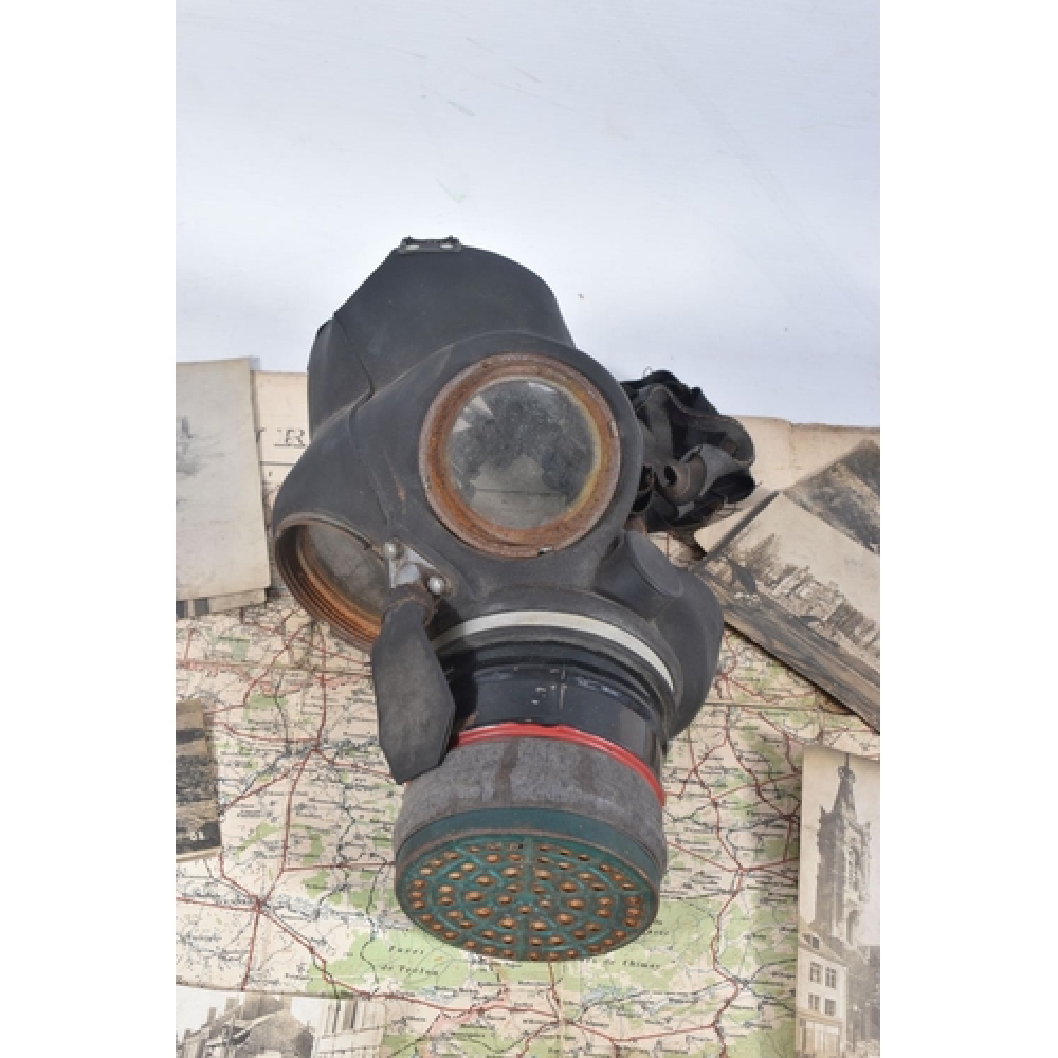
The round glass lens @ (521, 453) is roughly 4.8 cm across.
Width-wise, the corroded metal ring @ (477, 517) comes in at 6.4 cm.
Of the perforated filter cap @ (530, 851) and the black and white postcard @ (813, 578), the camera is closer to the perforated filter cap.
